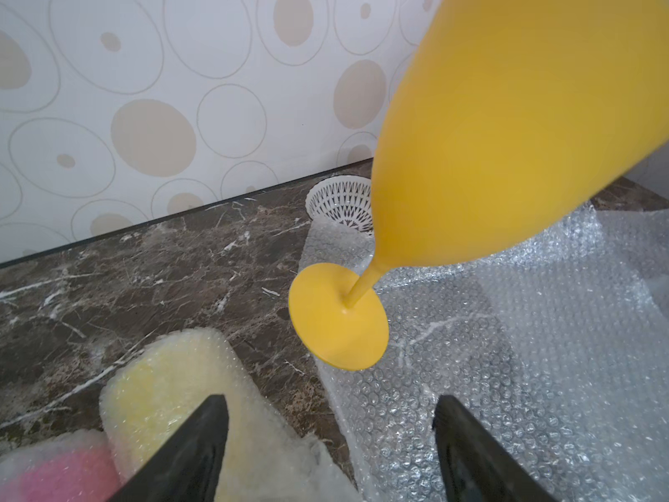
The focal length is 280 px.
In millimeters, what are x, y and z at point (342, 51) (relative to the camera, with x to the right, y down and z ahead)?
(11, -292, 439)

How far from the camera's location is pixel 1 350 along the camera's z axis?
299 millimetres

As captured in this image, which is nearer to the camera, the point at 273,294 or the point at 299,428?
the point at 299,428

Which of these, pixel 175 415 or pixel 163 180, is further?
pixel 163 180

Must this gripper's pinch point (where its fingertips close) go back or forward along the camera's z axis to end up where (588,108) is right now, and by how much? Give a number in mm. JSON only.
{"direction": "back", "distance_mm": 25}

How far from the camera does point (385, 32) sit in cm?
45.0

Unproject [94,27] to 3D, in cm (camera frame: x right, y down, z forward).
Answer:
(-26.7, -23.2, 30.6)

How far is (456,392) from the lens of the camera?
0.894ft

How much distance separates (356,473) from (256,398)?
104 mm

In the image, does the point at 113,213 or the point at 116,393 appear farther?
the point at 113,213

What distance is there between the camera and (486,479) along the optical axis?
0.066 m

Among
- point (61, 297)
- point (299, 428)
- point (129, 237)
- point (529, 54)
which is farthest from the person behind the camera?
point (129, 237)

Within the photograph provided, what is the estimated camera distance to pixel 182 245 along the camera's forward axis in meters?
0.397

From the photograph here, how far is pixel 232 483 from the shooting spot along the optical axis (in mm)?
163

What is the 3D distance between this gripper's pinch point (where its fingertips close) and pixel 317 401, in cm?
19.3

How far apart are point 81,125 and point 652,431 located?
0.677m

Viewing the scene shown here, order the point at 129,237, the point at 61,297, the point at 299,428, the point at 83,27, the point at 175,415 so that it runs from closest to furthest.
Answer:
the point at 175,415
the point at 299,428
the point at 83,27
the point at 61,297
the point at 129,237

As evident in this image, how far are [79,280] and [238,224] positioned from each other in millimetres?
210

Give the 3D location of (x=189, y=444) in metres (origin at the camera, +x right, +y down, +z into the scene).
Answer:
(-0.037, 0.046, 0.071)

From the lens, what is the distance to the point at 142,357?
0.200m

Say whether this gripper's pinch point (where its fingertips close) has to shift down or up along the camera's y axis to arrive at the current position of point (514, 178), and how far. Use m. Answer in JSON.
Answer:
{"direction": "up", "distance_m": 0.070}

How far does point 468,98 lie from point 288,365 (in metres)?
0.272

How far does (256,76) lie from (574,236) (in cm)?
48.1

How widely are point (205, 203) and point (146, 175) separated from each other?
0.093m

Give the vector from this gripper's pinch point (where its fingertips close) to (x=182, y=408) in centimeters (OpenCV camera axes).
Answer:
(-9.9, 4.7, 9.0)

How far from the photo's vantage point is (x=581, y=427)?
25.0 centimetres

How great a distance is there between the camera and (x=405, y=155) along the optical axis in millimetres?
99
